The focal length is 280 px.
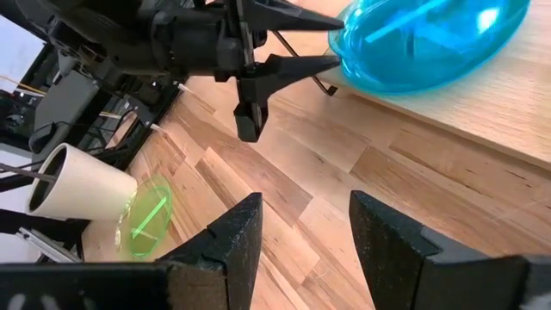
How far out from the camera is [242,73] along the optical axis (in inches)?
9.46

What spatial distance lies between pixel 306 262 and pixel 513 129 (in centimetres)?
21.3

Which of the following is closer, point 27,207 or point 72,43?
point 72,43

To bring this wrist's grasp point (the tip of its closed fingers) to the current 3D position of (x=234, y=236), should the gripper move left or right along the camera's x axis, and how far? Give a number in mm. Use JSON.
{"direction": "left", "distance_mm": 22}

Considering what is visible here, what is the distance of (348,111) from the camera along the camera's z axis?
340mm

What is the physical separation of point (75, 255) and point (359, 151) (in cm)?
63.9

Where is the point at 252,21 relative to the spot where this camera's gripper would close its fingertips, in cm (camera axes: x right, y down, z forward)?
(-3.2, -11.9, 10.1)

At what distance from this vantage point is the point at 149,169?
0.571 meters

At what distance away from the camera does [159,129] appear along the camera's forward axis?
613mm

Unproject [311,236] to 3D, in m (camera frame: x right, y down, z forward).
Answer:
(0.033, 0.087, 0.303)

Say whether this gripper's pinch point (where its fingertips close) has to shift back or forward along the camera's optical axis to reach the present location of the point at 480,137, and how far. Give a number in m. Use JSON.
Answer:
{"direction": "forward", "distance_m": 0.099}

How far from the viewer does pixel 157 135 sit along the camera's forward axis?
0.610 metres

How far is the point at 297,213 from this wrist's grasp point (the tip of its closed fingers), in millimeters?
221

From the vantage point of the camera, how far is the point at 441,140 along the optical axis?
26.3cm

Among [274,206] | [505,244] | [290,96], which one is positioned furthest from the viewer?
[290,96]

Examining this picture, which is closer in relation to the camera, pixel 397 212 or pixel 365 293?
pixel 397 212

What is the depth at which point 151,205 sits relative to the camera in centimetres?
51.3

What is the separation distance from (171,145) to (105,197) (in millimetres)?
152

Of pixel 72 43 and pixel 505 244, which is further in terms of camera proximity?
pixel 72 43

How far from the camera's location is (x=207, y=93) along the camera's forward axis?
0.555m

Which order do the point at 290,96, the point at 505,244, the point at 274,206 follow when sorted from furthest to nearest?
the point at 290,96
the point at 274,206
the point at 505,244

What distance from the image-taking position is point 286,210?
0.335 metres

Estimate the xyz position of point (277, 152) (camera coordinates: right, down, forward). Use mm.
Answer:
(-4, -4, 381)

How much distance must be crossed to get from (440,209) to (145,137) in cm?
59.9

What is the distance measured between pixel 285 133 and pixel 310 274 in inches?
7.28

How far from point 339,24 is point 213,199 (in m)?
0.301

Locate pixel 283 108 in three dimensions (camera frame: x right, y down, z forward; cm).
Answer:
(0.4, -7.0, 41.0)
